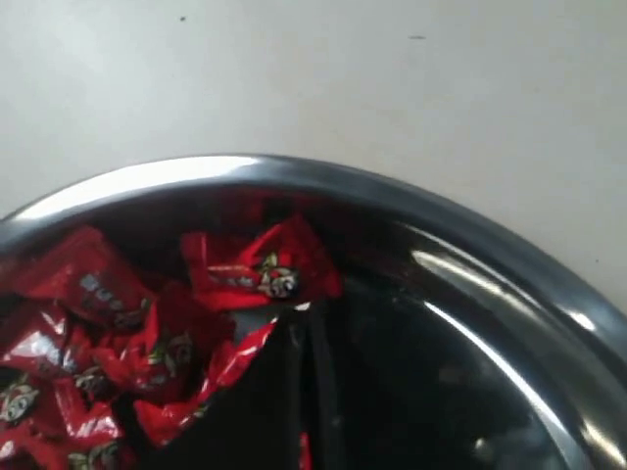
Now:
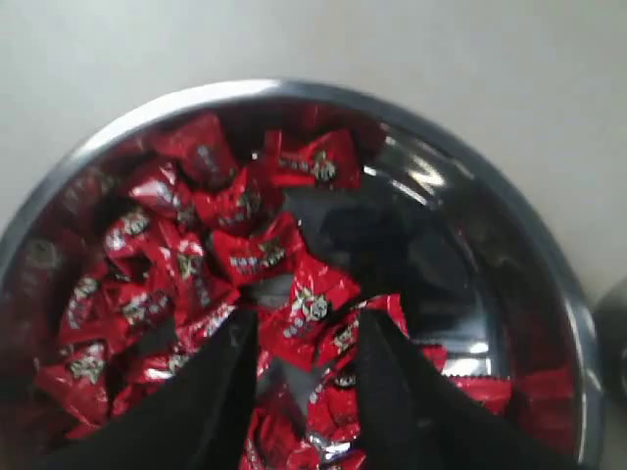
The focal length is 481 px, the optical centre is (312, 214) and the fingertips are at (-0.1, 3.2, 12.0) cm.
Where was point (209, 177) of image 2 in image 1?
[112, 316]
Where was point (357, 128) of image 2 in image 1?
[316, 214]
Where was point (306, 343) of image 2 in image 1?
out of view
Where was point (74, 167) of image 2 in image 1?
out of view
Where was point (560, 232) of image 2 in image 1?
out of view
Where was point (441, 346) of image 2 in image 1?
out of view
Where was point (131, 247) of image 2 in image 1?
[12, 443]
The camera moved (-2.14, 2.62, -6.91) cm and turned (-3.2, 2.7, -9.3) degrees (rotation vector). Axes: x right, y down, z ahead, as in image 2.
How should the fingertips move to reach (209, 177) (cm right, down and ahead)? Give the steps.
In image 1: (112, 316)
Lens distortion: small
Corrected for the turn = (112, 316) rotated by (3.2, -2.7, 9.3) degrees = (75, 254)
Parallax in x = 75 - 209 = -134 px
Pixels from centre = 75 - 312 = -237 px
Depth = (focal length · move right - pixels from centre · move ahead) / parallax = (481 · (-2.14) - (-237) · (-6.91)) / (-134) = (-1029.34 - 1637.67) / (-134) = -2667.01 / (-134) = 19.9 cm
Right of the camera = (x - centre x) · depth / focal length = (209 - 312) · 19.9 / 481 = -4.3 cm
Down from the camera = (y - centre y) · depth / focal length = (177 - 214) · 19.9 / 481 = -1.5 cm
Offset = (right, down, depth) - fingertips = (-4.3, -1.5, 19.9) - (-0.1, 3.2, 12.0) = (-4.2, -4.7, 7.9) cm
Is that point where the fingertips would close? no
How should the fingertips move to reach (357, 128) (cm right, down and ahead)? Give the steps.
In image 1: (316, 214)
Lens distortion: small
Corrected for the turn = (316, 214) rotated by (3.2, -2.7, 9.3) degrees = (296, 186)
Parallax in x = 296 - 357 = -61 px
Pixels from centre = 296 - 312 = -16 px
Depth = (focal length · move right - pixels from centre · move ahead) / parallax = (481 · (-2.14) - (-16) · (-6.91)) / (-61) = (-1029.34 - 110.56) / (-61) = -1139.9 / (-61) = 18.7 cm
Right of the camera = (x - centre x) · depth / focal length = (357 - 312) · 18.7 / 481 = 1.7 cm
Down from the camera = (y - centre y) · depth / focal length = (128 - 214) · 18.7 / 481 = -3.3 cm
Offset = (right, down, depth) - fingertips = (1.7, -3.3, 18.7) - (-0.1, 3.2, 12.0) = (1.8, -6.5, 6.7) cm
Is that point where the fingertips would close? no
